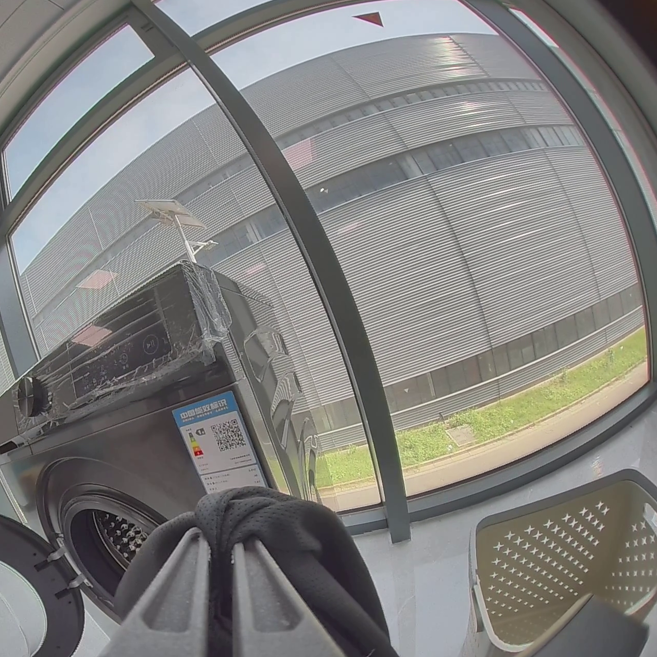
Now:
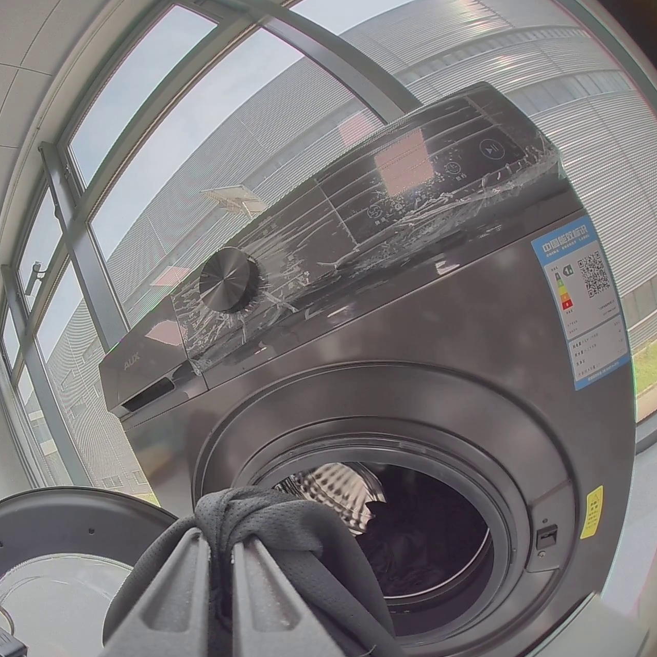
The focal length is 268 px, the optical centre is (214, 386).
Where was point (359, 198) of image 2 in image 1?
[80, 367]
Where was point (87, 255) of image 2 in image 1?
[3, 269]
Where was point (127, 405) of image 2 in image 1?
out of view
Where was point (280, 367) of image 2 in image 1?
[60, 451]
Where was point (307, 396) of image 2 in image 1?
[75, 469]
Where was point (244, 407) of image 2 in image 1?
[50, 468]
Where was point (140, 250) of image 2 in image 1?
[50, 273]
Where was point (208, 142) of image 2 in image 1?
[119, 180]
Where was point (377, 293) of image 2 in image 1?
[91, 426]
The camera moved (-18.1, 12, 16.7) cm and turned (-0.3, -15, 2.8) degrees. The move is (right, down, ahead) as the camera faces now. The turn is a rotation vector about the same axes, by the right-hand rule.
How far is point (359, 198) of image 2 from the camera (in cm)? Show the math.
In image 1: (80, 367)
Lens distortion: too large to triangulate
Depth ≈ 15.6 cm
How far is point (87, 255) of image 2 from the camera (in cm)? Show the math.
In image 1: (3, 269)
Lens distortion: too large to triangulate
Depth ≈ 137.8 cm
